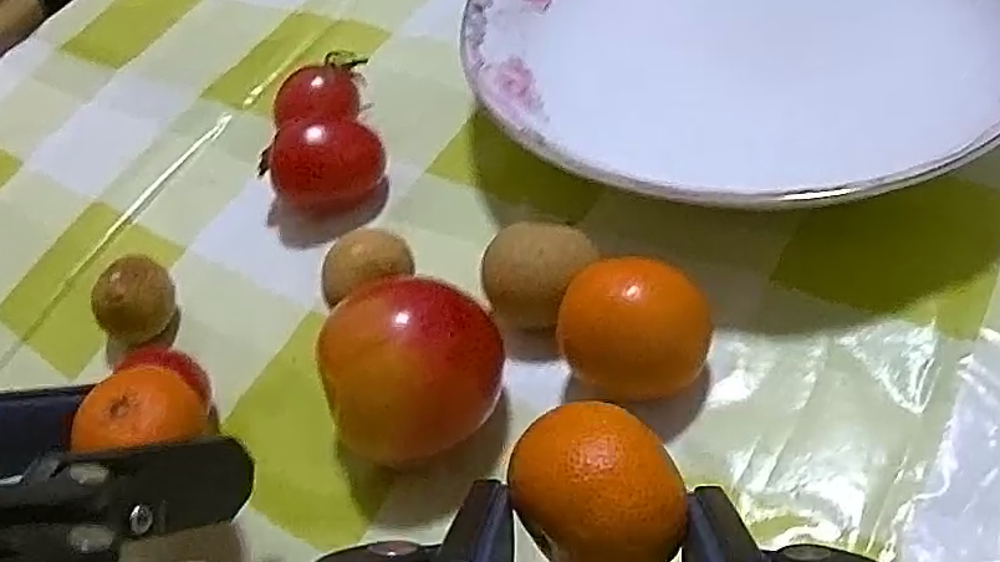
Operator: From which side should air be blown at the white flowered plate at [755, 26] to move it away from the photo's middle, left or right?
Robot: Left.
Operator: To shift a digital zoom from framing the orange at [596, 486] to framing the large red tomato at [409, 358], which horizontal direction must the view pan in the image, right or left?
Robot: Left.
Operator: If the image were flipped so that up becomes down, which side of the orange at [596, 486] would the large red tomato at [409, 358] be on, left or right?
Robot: Left.
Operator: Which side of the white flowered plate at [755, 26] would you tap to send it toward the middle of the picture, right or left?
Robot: Right.
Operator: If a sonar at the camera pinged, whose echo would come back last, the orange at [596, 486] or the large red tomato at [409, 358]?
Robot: The large red tomato.
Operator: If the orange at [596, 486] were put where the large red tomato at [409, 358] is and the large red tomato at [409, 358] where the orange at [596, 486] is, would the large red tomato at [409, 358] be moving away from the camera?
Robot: No.
